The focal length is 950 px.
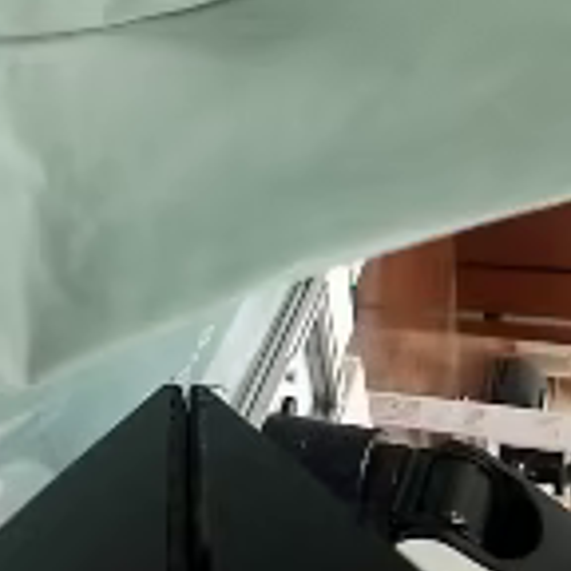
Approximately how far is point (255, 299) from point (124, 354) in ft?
0.551

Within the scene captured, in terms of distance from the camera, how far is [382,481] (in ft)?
1.825

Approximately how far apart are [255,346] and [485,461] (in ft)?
0.512

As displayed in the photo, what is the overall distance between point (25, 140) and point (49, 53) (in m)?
0.037

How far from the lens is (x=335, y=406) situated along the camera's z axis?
79.6 cm

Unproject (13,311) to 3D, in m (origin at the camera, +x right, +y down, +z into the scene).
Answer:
(-0.104, 0.010, 0.360)

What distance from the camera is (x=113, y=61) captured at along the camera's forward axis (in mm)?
405

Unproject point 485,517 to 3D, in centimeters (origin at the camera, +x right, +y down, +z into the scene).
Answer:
(11.0, 12.8, 54.0)

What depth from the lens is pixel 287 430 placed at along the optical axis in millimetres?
593

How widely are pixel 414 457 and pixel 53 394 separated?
0.246 metres

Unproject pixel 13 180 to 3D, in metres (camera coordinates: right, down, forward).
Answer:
(-0.102, -0.040, 0.351)

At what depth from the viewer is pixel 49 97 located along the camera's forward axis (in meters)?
0.368

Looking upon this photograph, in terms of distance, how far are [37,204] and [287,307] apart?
30.9 cm

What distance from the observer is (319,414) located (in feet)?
2.472

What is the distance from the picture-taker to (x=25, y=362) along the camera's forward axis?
37.0 cm

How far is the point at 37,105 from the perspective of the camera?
36.1 centimetres

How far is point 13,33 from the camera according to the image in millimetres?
341
